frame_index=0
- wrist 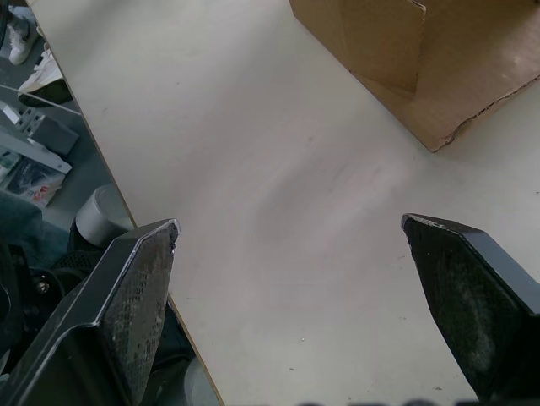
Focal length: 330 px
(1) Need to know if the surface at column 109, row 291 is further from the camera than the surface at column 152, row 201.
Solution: No.
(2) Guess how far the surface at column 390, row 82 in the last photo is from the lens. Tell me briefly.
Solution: It's roughly 15.2 cm from the lens.
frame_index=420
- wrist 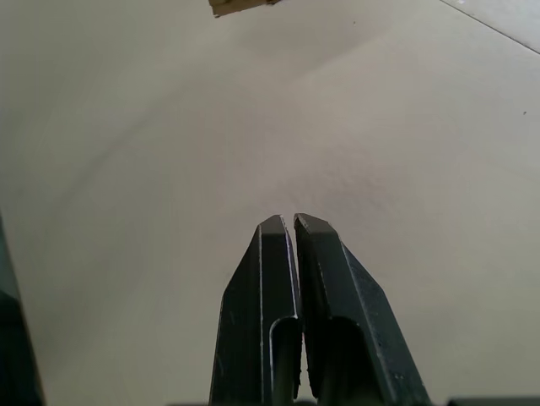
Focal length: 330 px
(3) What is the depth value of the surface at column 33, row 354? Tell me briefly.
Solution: Roughly 15.2 cm from the viewpoint.
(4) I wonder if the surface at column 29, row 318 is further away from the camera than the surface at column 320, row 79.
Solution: No.
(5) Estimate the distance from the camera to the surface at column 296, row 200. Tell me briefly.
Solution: Depth: 18.4 cm.
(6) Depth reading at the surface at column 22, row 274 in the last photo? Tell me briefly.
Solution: Close to 17.6 cm.
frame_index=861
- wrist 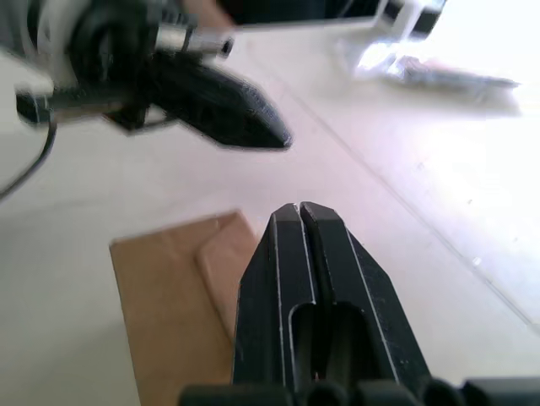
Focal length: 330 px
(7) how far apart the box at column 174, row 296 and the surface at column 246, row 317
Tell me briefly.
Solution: Looks like 10.0 cm.
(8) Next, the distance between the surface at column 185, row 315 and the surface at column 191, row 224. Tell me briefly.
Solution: That's roughly 5.2 cm.
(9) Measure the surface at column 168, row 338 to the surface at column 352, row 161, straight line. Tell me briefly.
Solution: ~24.8 cm
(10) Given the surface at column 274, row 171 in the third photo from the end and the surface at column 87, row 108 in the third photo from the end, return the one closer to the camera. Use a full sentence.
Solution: The surface at column 274, row 171 in the third photo from the end sits closer.
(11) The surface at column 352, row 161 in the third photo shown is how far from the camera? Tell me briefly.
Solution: I'd say 32.9 cm.
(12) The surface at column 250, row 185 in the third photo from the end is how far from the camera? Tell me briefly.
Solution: 16.6 cm from the camera.
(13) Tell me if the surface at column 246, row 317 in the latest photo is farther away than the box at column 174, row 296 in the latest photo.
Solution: No.
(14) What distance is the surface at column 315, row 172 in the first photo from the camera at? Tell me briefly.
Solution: 15.7 cm.
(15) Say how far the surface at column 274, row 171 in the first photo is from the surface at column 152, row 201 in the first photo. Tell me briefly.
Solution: Just about 6.9 cm.
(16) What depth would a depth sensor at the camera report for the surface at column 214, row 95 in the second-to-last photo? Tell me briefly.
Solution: Roughly 22.8 cm.
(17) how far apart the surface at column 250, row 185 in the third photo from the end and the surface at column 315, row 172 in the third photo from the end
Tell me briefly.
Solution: 3.3 cm
